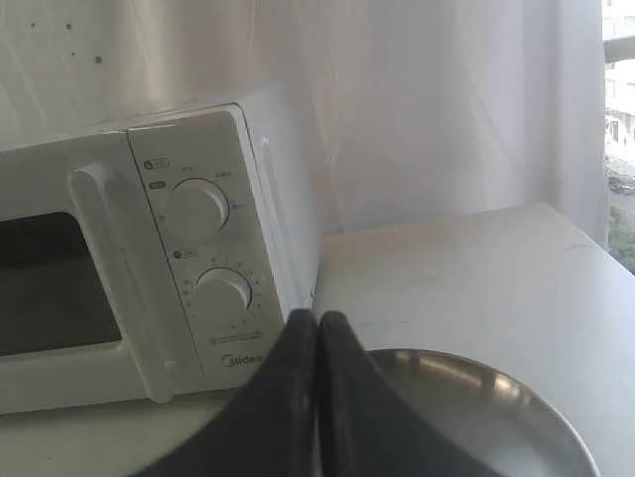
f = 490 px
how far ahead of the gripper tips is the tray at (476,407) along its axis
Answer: 0.204 m
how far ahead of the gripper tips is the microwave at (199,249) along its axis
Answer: 0.254 m
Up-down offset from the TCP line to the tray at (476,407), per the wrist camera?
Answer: down: 0.198 m
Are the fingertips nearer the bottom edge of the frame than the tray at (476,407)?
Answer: no
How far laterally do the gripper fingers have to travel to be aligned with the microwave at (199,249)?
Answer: left: 0.089 m
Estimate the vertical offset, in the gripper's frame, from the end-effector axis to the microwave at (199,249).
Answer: down: 0.086 m
